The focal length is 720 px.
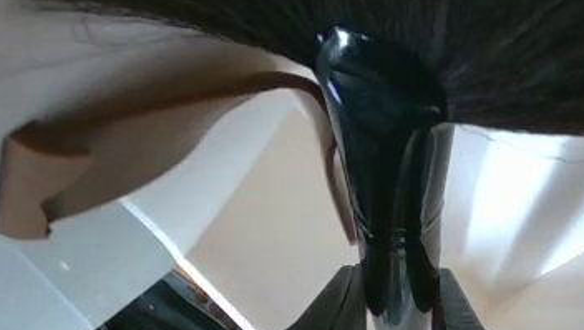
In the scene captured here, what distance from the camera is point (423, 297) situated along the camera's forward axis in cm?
13.6

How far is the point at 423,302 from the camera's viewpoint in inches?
5.39

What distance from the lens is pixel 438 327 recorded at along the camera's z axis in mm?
109

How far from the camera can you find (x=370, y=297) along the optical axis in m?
0.14

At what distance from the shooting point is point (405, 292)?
135mm

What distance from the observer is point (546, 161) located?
19.6 cm

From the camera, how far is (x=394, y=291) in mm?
135

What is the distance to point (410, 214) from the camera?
0.13 metres
